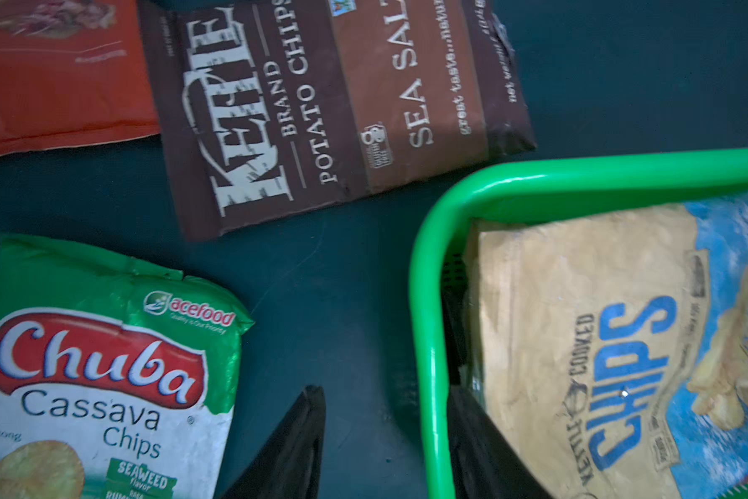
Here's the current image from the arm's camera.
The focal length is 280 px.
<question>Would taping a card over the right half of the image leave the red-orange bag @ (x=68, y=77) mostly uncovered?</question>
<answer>yes</answer>
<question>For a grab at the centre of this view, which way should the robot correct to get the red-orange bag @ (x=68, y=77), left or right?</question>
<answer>left</answer>
